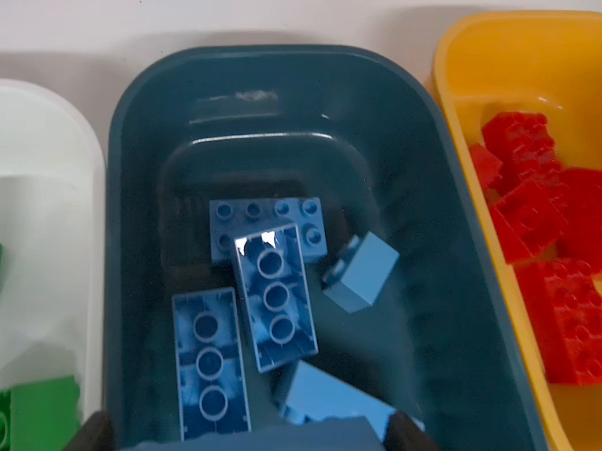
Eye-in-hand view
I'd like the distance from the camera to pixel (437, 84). 215mm.
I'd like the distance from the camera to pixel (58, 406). 166mm.
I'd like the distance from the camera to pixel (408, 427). 92mm.
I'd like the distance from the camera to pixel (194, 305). 190mm.
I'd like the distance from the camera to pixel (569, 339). 239mm.
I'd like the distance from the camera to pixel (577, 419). 248mm.
